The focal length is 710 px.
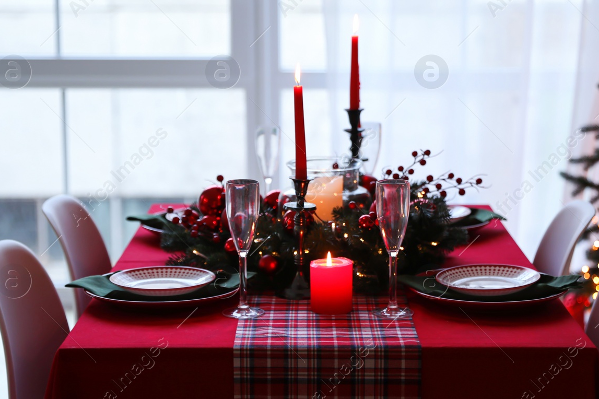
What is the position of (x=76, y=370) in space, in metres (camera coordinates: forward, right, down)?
(1.10, -0.34, 0.26)

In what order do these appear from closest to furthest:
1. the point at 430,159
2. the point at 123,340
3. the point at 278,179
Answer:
1. the point at 123,340
2. the point at 278,179
3. the point at 430,159

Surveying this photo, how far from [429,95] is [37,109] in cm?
167

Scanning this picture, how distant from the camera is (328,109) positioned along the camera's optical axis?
2.96 metres

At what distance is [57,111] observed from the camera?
309 cm

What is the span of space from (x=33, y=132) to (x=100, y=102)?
329mm

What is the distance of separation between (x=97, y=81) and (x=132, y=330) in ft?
6.68

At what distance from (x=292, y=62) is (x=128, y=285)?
1845 mm

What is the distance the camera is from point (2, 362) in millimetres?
2591

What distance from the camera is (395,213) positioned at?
1.20m

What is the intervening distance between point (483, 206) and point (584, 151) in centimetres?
96

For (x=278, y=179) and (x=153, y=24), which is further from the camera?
(x=153, y=24)

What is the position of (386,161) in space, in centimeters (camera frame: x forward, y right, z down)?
(295, 36, -16)

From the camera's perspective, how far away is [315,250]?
1369mm

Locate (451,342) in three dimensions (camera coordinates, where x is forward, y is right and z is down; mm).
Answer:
(1110, 238, 224)

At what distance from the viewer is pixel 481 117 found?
115 inches

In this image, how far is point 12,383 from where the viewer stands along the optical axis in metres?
1.31

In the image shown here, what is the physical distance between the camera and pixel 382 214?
1.21m

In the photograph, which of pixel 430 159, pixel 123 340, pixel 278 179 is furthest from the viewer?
pixel 430 159

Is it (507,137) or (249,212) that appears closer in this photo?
(249,212)

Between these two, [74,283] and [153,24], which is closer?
[74,283]

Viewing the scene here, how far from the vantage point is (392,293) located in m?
1.25

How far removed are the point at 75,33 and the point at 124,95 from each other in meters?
0.32
